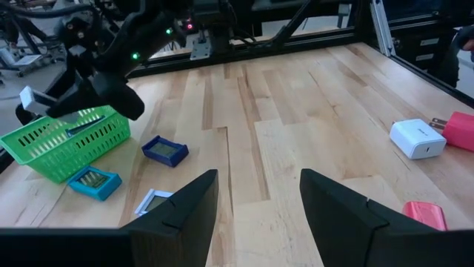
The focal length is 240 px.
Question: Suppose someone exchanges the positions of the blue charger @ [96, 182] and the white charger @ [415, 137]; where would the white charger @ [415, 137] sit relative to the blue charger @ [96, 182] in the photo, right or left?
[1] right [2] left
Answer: [2] left

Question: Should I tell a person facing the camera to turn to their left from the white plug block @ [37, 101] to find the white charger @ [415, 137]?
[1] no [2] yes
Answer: [2] yes

